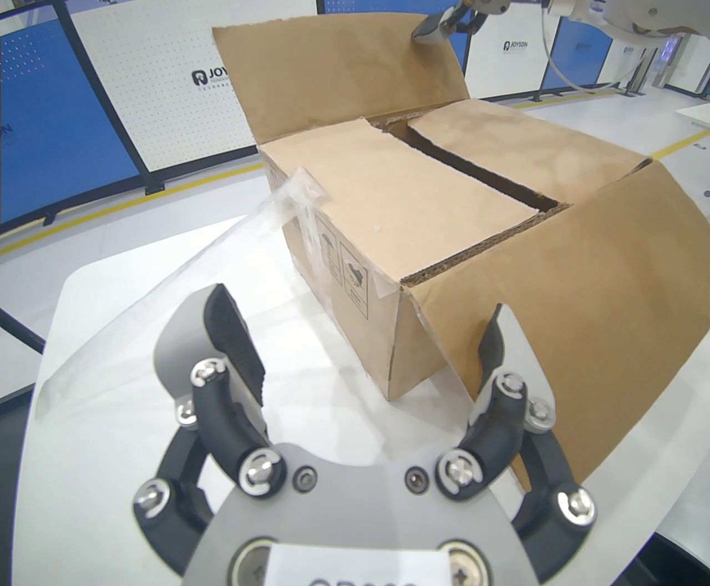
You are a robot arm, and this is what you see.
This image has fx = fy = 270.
Does pixel (349, 104) sit beyond the 13 centimeters mark from the camera?
yes
distance from camera to pixel (130, 169), in cm?
The camera is 175.1 centimeters from pixel (130, 169).
How far does the camera sit from pixel (464, 365), in cm?
Roughly 12.5 centimeters.
Depth check: which is nearer the camera, pixel (577, 54) or pixel (440, 229)?
The closer one is pixel (440, 229).
Report the point-to-point distance between pixel (440, 229) and pixel (577, 54). (in cm)
Close to 470.4 centimeters.
Looking at this photo, what's the depth of pixel (477, 21), in cm?
It's 27.2 centimeters away.
Where along the depth axis is pixel (618, 60), counting from the camera, in cm?
319.4 centimeters or so.
